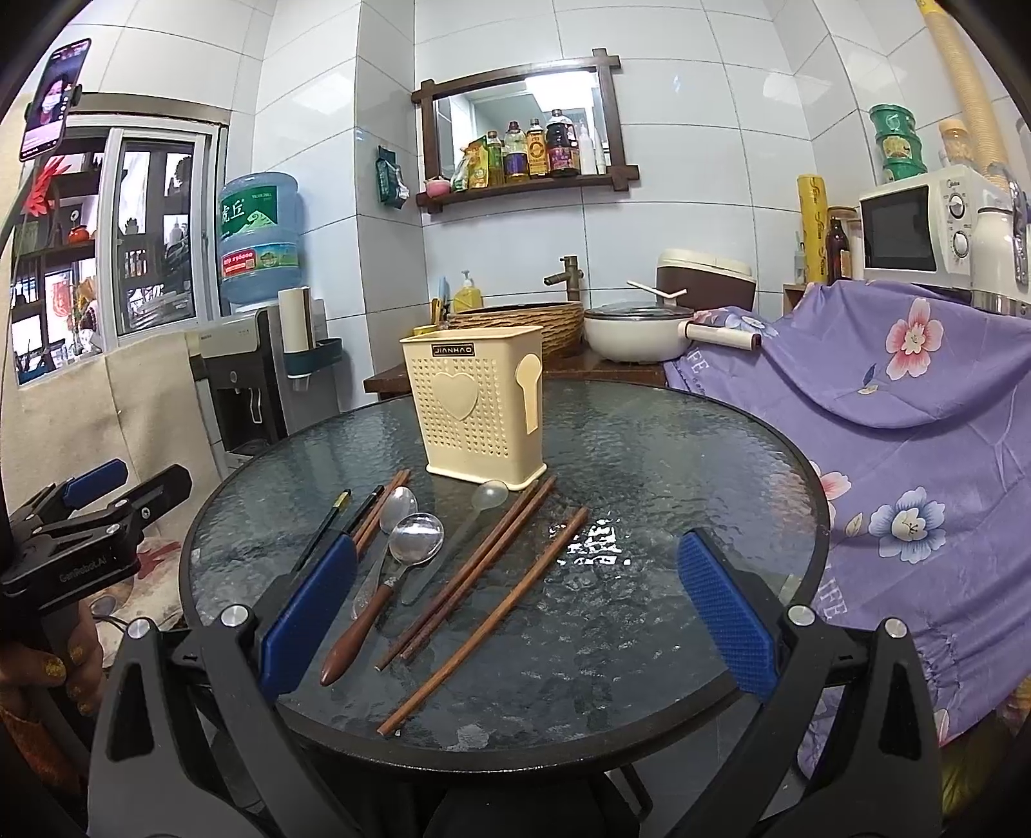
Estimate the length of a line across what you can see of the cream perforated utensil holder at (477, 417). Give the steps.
Real size ≈ 13.9 cm
Edge pixels: (416, 412), (541, 407)
Size in the image = √((541 − 416)² + (412 − 407)²) = 125 px
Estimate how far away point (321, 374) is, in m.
1.108
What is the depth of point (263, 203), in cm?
82.6
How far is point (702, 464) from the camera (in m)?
0.410
